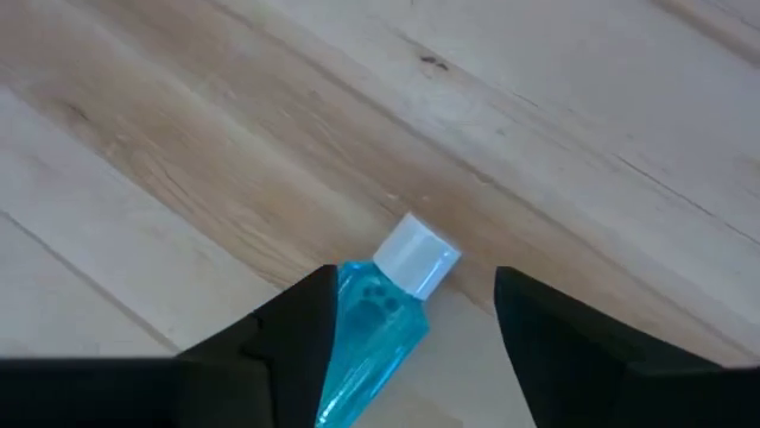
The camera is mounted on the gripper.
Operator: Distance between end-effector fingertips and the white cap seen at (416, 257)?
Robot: 0.012 m
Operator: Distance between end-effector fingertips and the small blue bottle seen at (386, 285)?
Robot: 0.017 m
